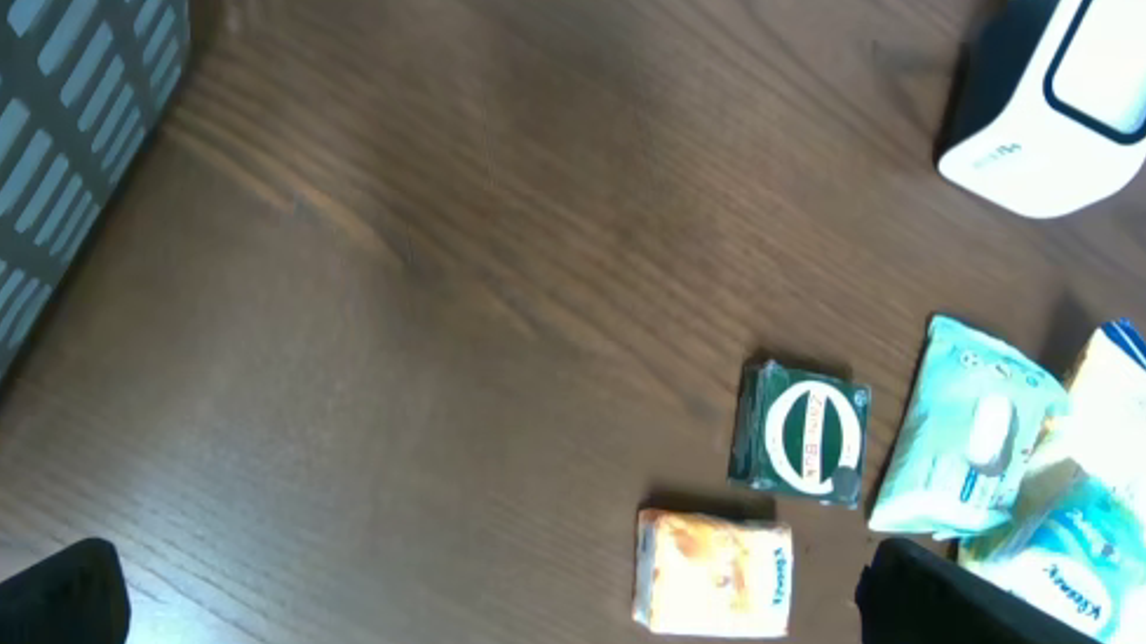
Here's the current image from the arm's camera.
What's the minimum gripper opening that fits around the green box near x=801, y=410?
6.5 cm
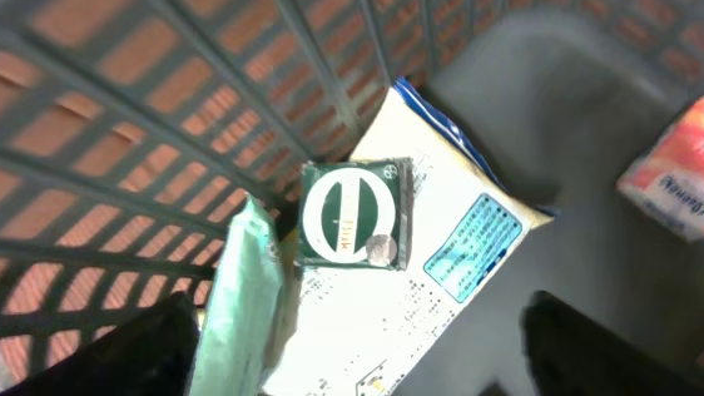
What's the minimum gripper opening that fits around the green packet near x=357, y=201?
6.6 cm
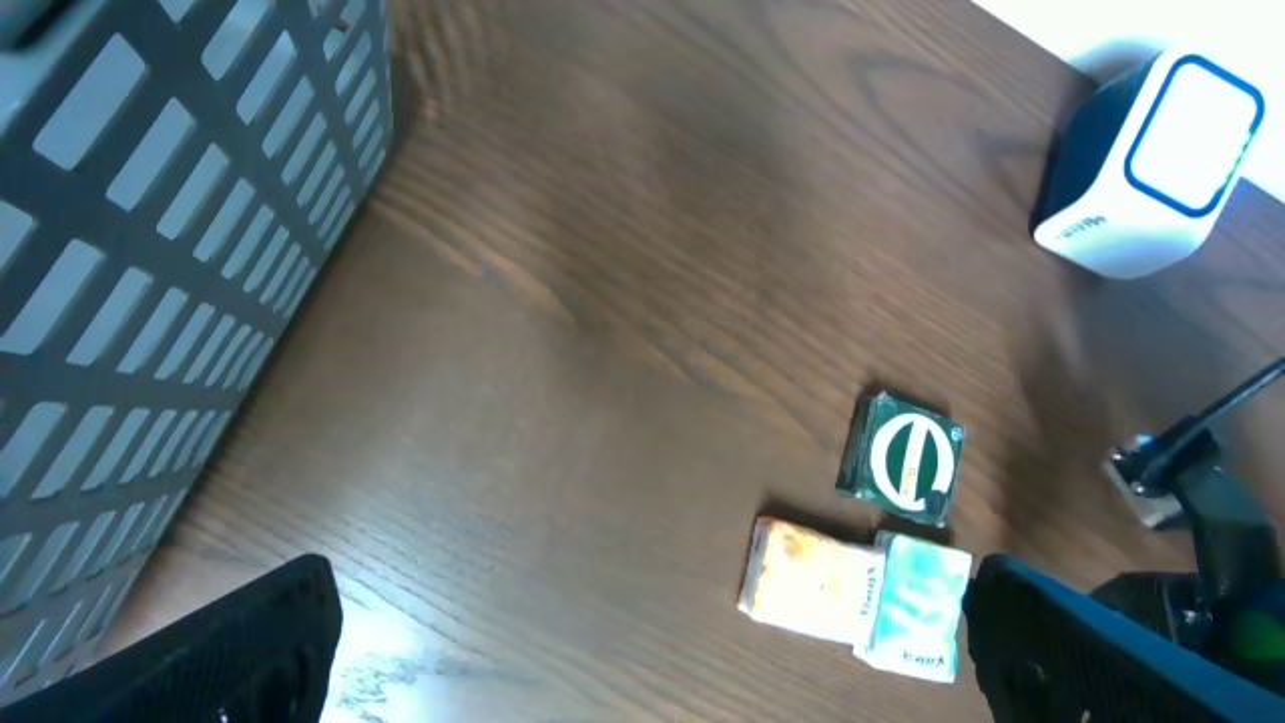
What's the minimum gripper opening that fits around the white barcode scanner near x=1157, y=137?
10.7 cm
